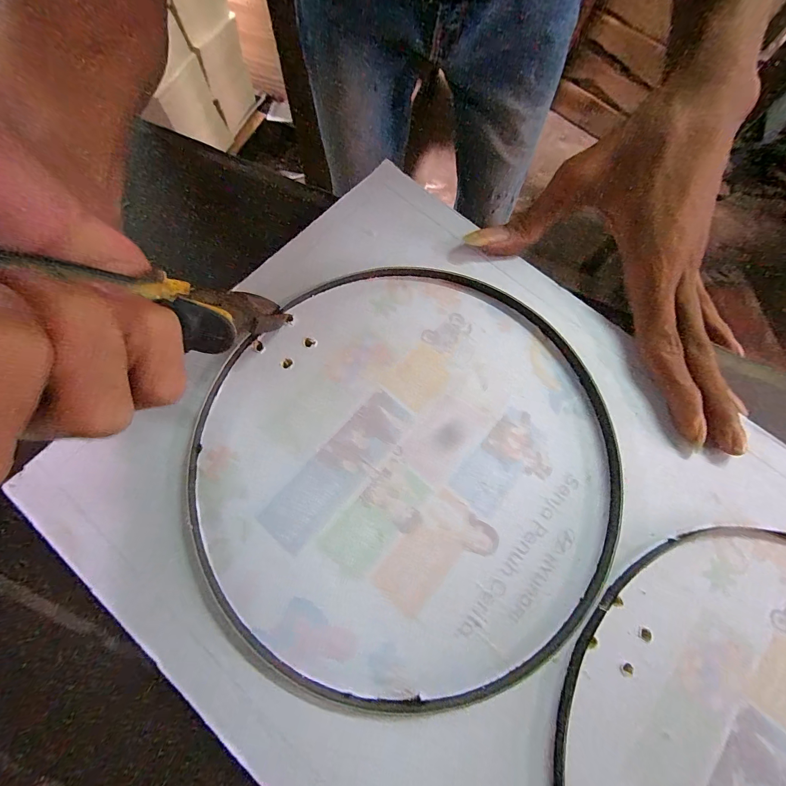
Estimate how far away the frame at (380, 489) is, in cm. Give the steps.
Edge pixels: (405, 267), (405, 714)
Real size ≈ 21.3 cm
Size in the image = 714 - 267 = 447 px
Focal length ≈ 340 px
Distance from the camera = focal length × real size / size in the image = 340 × 21.3 / 447 = 16.2 cm
